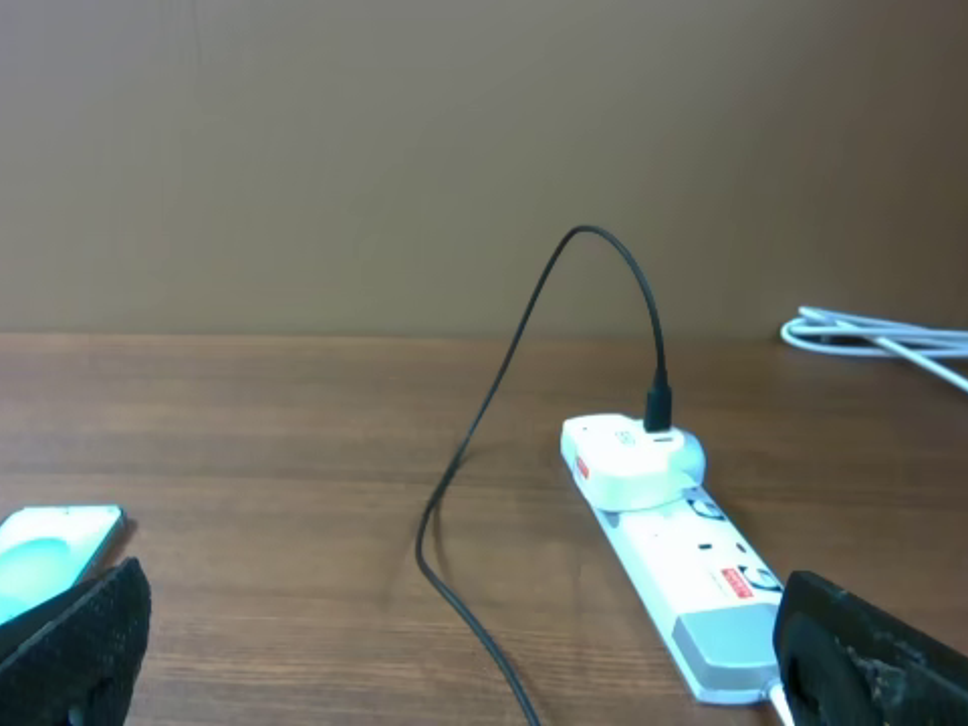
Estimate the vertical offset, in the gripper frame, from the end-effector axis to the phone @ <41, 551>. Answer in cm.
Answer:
Down 17 cm.
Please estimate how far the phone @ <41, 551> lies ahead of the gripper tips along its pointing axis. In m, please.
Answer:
About 0.21 m.
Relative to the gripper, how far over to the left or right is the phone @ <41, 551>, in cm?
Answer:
Left 23 cm.
